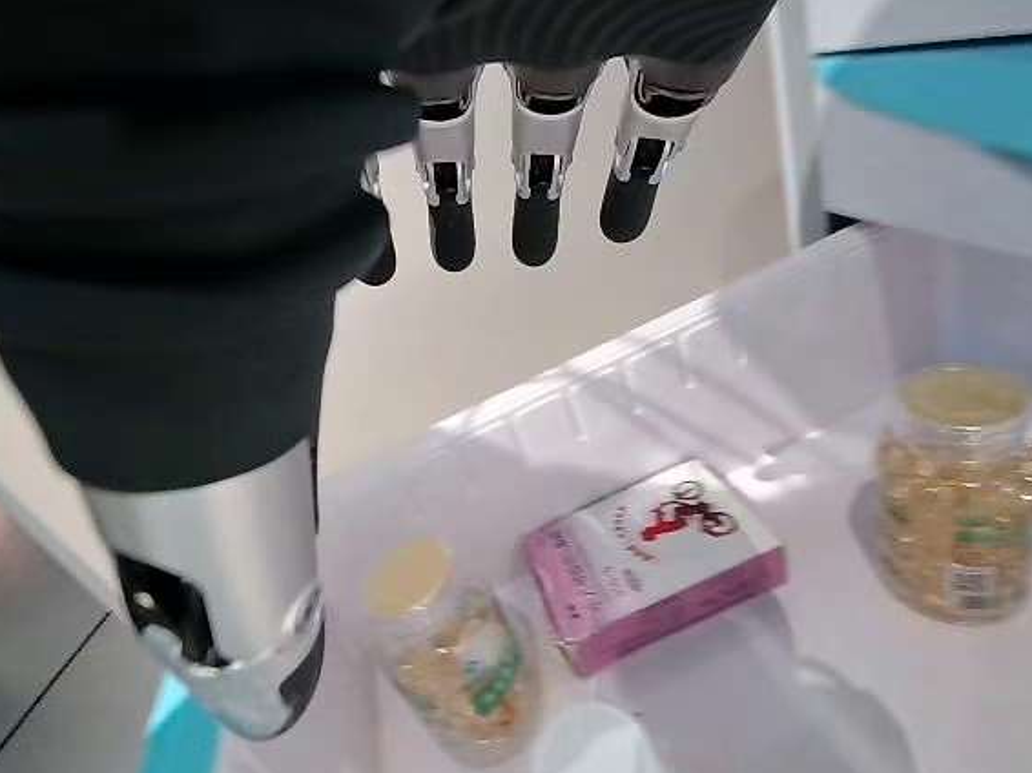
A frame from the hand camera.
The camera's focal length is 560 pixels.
How wide does the flat pink rectangular carton at pixel (655, 562) measure? Measure in millimeters. Leave out the unit.
76
If you measured the flat pink rectangular carton at pixel (655, 562) with a tape, what would you get along its longest side? Measure in millimeters. Leave out the unit.
110
